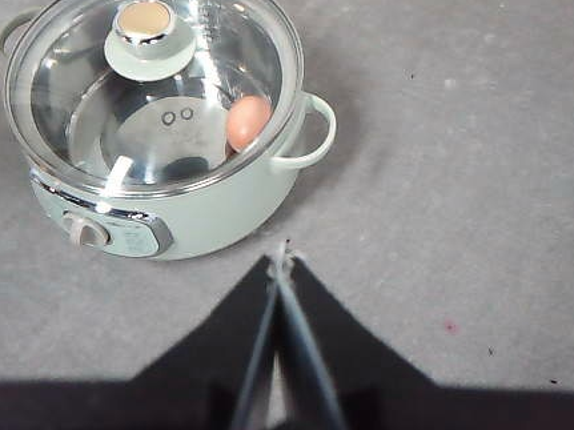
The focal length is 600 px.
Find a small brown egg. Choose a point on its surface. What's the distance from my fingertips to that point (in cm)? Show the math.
Where the fingertips would meet: pixel (289, 296), depth: about 12.3 cm
Small brown egg: pixel (249, 115), depth: about 52.2 cm
Forward = object depth - fingertip depth = 52.2 - 12.3 = 39.9 cm
Right of the fingertips: about -3.2 cm
Down from the fingertips: about -6.2 cm
Total distance = sqrt(forward^2 + right^2 + down^2) = sqrt(39.9^2 + (-3.2)^2 + (-6.2)^2) = 40.5 cm
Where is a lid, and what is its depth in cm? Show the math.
Location: (131, 75)
Opposite edges: (5, 80), (300, 80)
Apparent size = 300 - 5 = 295 px
True size: about 23.5 cm
Distance from the camera = focal length * true size / apparent size = 600 * 23.5 / 295 = 47.8 cm
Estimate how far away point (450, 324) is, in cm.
51.4
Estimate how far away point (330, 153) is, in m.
0.603
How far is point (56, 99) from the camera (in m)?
0.515
